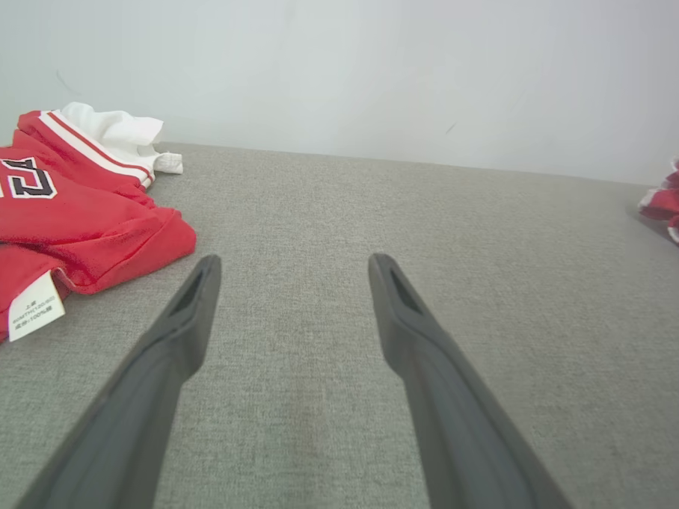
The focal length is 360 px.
- farther from camera: the garment near (36, 207) or the white label near (36, 309)?
- The garment.
- In the real world, how wide is the white label near (36, 309)? Roughly is fine.
- 3 centimeters.
